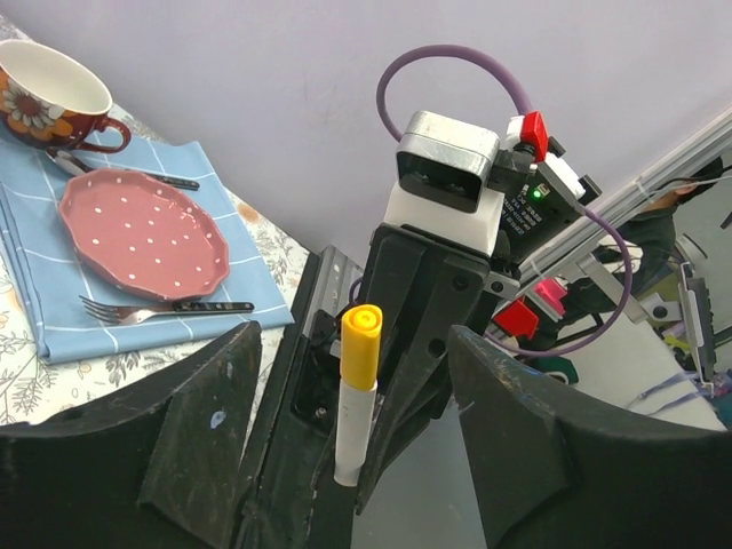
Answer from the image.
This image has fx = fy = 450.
<question>What's the range from the camera to the fork @ column 161, row 307, in centimeters? A rough figure will do.</question>
<answer>48cm</answer>
<question>What's the range from the camera to pixel column 399, row 105, in centimeters? A rough figure will do.</question>
<answer>69cm</answer>
<question>What's the range from the camera to pixel column 368, row 120, in centimeters? A rough figure will do.</question>
<answer>70cm</answer>
<question>What's the range from the camera to pixel column 265, row 103, in centimeters? A rough figure will do.</question>
<answer>70cm</answer>
<question>What's the range from the camera to pixel column 289, row 434, in centimeters? A rough figure will do.</question>
<answer>51cm</answer>
